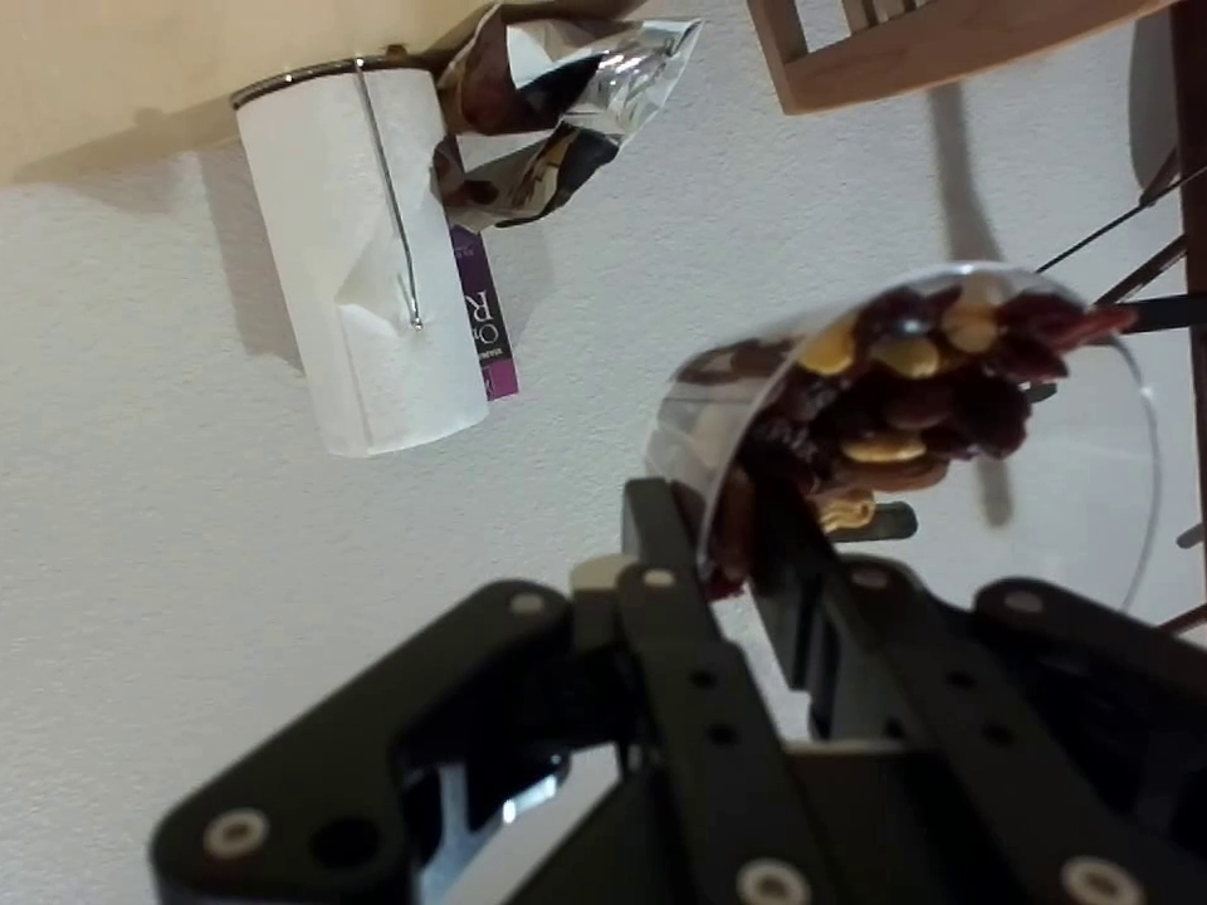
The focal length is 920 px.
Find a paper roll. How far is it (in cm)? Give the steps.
Position in the image: (396, 378)
Endpoints: (329, 76), (420, 443)
Size in the image = sqrt((420 - 329)**2 + (443 - 76)**2) = 378 px
True size ~ 28.5 cm
Depth = focal length * true size / size in the image = 920 * 28.5 / 378 = 69.4 cm
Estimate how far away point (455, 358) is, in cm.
76.1
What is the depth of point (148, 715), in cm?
97.3
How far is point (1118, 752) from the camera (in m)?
0.111
